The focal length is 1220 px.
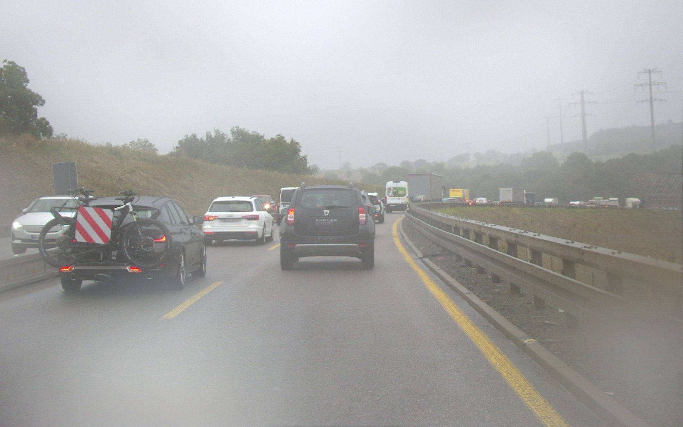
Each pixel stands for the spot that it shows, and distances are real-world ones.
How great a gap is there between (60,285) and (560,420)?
10.2 metres

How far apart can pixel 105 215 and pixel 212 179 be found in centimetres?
154

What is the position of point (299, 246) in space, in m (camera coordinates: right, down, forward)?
(-0.73, 0.67, 22.38)

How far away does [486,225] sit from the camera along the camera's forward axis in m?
19.6

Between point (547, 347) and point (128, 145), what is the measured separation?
781 cm

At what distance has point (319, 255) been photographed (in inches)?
906

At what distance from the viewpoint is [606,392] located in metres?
8.52

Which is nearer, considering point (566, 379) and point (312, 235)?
point (566, 379)

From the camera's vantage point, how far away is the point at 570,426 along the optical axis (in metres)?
7.68

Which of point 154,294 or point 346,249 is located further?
point 346,249

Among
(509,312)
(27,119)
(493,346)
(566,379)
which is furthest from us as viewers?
(27,119)

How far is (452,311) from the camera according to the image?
14627 mm

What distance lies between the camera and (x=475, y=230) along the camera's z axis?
21.9 m

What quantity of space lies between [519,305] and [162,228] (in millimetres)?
5045

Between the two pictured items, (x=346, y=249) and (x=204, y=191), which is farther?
(x=346, y=249)

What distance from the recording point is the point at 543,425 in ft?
25.5

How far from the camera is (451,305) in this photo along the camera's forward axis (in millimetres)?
15751

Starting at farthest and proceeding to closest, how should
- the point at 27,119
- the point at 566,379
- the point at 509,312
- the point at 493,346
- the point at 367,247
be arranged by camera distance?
the point at 367,247
the point at 27,119
the point at 509,312
the point at 493,346
the point at 566,379

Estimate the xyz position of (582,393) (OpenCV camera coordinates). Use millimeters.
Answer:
(1723, 1298, 8650)

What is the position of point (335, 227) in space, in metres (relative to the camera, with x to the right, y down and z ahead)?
(-0.07, 0.33, 22.19)

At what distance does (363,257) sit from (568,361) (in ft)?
41.2

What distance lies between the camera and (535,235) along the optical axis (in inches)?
579

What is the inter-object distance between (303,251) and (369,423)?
1456 cm
